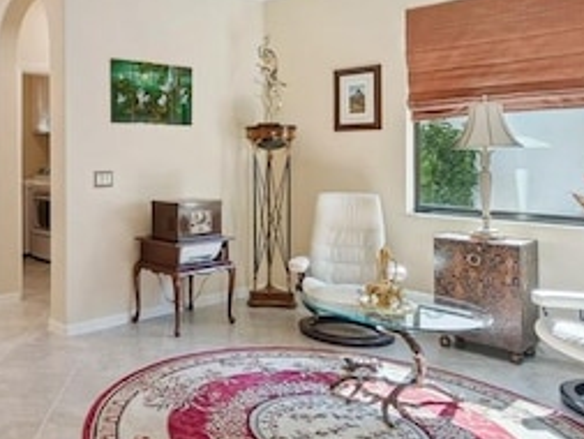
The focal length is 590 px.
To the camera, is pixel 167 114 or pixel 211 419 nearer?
pixel 211 419

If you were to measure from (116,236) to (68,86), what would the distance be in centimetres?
121

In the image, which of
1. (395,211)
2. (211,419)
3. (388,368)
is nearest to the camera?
(211,419)

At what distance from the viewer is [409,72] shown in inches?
186

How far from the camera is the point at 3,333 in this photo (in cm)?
400

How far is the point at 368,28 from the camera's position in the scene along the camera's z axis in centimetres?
488

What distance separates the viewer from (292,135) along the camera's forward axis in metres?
5.13

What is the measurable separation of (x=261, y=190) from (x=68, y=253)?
2046 mm

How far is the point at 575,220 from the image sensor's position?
4384 mm

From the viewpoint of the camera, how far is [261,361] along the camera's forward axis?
12.8ft

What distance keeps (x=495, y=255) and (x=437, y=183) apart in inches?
32.0

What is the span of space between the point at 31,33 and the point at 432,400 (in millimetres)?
4964

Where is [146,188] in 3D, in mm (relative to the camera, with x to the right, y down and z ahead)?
(-1165, -245, 4561)

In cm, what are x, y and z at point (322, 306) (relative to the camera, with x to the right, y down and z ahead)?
(11, 47, 361)

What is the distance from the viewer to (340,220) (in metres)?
4.66

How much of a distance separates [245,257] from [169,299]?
912mm

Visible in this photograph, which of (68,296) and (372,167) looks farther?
(372,167)

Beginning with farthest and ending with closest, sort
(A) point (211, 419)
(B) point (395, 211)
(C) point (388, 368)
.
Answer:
(B) point (395, 211) > (C) point (388, 368) > (A) point (211, 419)

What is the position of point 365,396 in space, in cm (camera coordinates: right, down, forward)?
(32, 90, 349)

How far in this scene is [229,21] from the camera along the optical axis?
5.12m

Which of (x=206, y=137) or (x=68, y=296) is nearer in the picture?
(x=68, y=296)

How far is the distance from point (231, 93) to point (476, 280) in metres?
2.38

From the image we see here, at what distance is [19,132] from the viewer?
4631 millimetres
